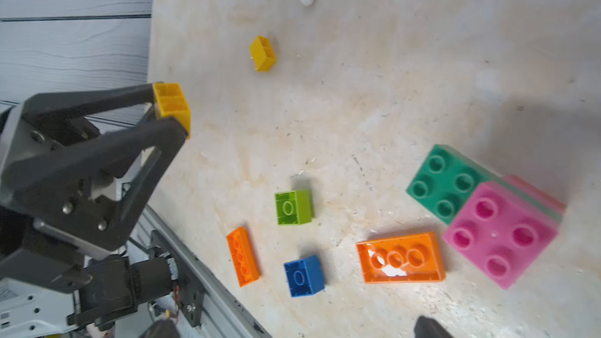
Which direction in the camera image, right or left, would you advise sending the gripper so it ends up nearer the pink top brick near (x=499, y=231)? Right.
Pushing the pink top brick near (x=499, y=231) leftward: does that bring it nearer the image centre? Yes.
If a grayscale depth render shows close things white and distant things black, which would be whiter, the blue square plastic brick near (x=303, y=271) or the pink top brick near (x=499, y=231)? The pink top brick.
